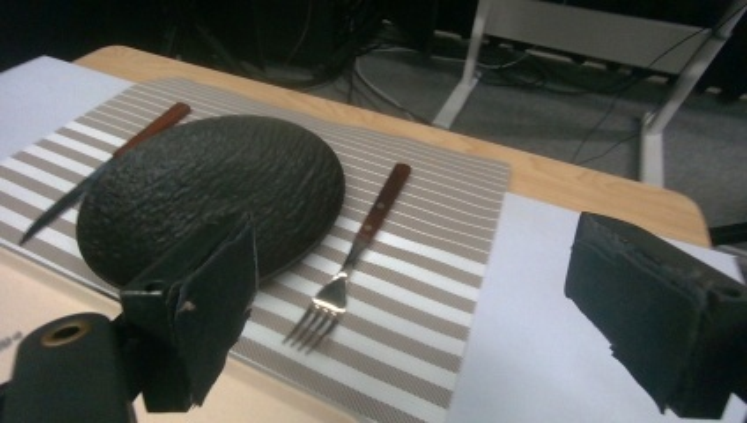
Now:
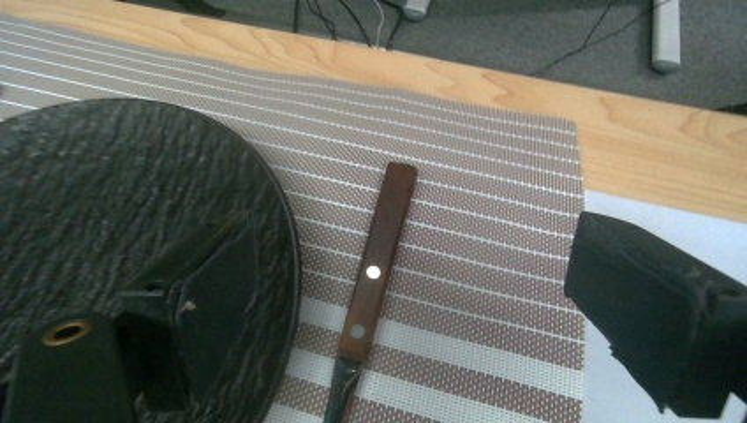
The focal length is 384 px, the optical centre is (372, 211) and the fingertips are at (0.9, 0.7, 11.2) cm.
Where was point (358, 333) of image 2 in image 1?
[368, 228]
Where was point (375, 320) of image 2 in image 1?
[377, 228]
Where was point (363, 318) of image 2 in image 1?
[373, 223]
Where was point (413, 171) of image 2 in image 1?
[408, 170]
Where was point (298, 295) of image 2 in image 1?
[338, 211]
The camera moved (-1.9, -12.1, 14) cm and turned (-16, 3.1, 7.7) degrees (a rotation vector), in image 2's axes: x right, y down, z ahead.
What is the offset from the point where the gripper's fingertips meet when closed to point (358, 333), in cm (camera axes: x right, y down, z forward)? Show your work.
In image 1: (368, 228)
Lens distortion: small
With the camera's turn undone = (368, 228) rotated by (16, -3.1, -7.7) degrees = (342, 121)
Parallax in y = 121 − 333 = -212 px
Pixels from centre = 121 − 211 = -90 px
Depth = (focal length × move down − pixels from centre × move ahead) / parallax = (384 × (-12.1) − (-90) × 14) / (-212) = (-4646.4 − (-1260)) / (-212) = -3386.4 / (-212) = 16.0 cm
Right of the camera = (x − centre x) × depth / focal length = (358 − 372) × 16.0 / 384 = -0.6 cm
Down from the camera = (y − centre y) × depth / focal length = (333 − 211) × 16.0 / 384 = 5.1 cm
From the fingertips = (right, down, depth) − fingertips = (-0.6, 5.1, 16.0) − (0.9, 0.7, 11.2) = (-1.5, 4.4, 4.8) cm
If I closed now, would that point be between the fingertips? no
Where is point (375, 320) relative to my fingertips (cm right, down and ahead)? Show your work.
In image 1: (377, 228)
Lens distortion: small
With the camera's turn undone = (377, 228) rotated by (16, -3.1, -7.7) degrees = (351, 120)
Parallax in y = 120 − 320 = -200 px
Pixels from centre = 120 − 211 = -91 px
Depth = (focal length × move down − pixels from centre × move ahead) / parallax = (384 × (-12.1) − (-91) × 14) / (-200) = (-4646.4 − (-1274)) / (-200) = -3372.4 / (-200) = 16.9 cm
Right of the camera = (x − centre x) × depth / focal length = (375 − 372) × 16.9 / 384 = 0.1 cm
Down from the camera = (y − centre y) × depth / focal length = (320 − 211) × 16.9 / 384 = 4.8 cm
From the fingertips = (right, down, depth) − fingertips = (0.1, 4.8, 16.9) − (0.9, 0.7, 11.2) = (-0.8, 4.1, 5.7) cm
If I closed now, would that point be between the fingertips? no
